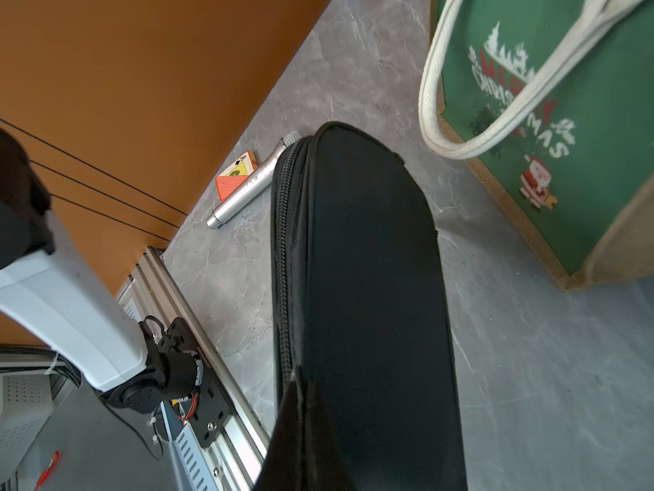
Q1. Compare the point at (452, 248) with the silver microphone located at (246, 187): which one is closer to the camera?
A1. The point at (452, 248) sits closer.

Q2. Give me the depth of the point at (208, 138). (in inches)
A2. Around 22.2 inches.

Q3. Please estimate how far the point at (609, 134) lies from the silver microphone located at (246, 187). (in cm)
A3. Roughly 43.4 centimetres in a straight line.

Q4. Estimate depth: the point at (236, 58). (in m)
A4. Depth: 0.524 metres.

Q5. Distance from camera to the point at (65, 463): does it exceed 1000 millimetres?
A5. no

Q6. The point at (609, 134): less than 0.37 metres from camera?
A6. yes

